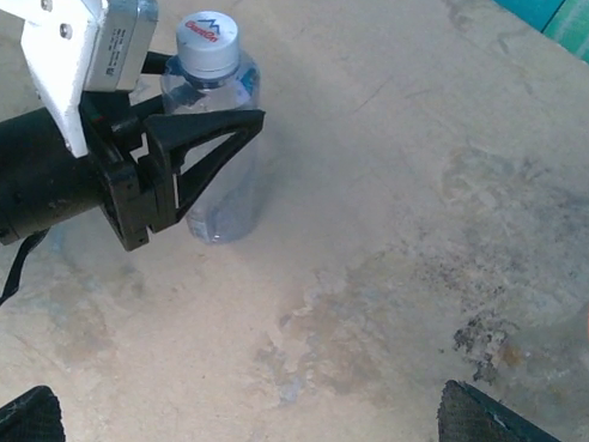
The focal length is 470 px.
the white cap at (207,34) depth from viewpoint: 23.2 centimetres
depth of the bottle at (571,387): 33.7 centimetres
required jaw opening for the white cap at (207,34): 3.0 centimetres
